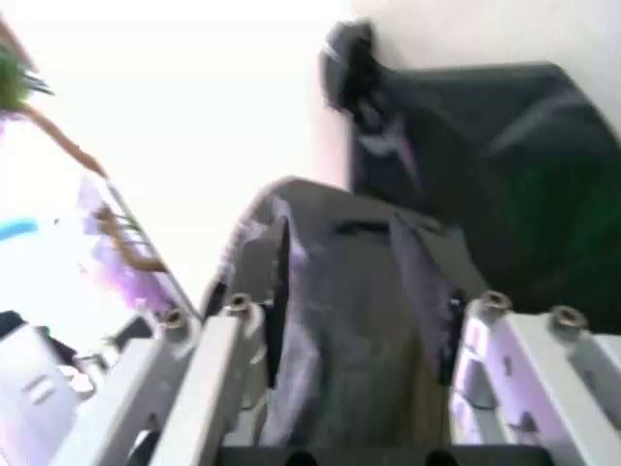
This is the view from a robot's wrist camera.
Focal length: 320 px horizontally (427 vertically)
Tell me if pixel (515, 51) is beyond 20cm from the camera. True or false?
true
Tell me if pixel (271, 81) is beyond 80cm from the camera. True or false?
false
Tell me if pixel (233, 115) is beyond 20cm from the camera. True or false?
true
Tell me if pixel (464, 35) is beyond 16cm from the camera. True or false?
true
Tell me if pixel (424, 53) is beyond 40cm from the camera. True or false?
false
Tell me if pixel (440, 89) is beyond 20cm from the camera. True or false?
true
